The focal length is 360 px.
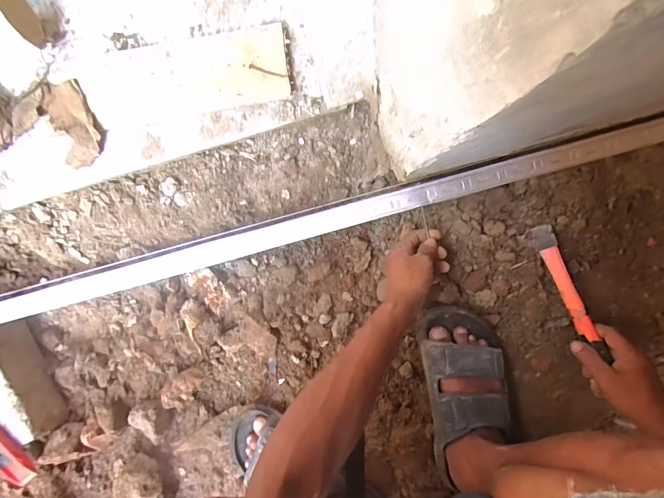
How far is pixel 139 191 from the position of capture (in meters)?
0.501

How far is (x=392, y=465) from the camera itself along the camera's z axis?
0.557 metres

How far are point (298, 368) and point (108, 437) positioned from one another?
1.039ft

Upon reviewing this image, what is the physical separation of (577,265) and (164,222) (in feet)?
1.955

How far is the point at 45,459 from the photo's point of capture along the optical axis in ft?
1.780

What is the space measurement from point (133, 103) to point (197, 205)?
152 millimetres

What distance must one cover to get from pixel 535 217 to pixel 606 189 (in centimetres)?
10.7

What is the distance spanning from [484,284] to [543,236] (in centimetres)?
10.3

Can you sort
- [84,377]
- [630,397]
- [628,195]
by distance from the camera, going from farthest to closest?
[84,377] > [628,195] > [630,397]

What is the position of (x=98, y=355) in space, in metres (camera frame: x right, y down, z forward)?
(-0.390, 0.178, 0.595)

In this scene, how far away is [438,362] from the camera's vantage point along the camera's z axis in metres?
0.486

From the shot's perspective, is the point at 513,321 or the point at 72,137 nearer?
the point at 72,137

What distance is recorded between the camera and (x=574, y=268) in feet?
1.691

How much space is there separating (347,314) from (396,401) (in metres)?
0.152

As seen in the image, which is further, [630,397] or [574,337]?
[574,337]

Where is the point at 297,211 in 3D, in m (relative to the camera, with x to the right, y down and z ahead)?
(-0.051, -0.055, 0.526)

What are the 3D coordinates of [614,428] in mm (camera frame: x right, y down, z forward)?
(410, 260, 517)

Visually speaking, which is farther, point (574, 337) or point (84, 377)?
point (84, 377)

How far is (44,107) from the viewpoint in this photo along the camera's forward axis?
1.525 ft

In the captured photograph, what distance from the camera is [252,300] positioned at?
0.551 meters

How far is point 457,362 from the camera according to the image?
0.477 m

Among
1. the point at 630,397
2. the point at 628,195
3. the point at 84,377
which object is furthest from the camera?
the point at 84,377

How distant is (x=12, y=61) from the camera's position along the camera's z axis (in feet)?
1.537
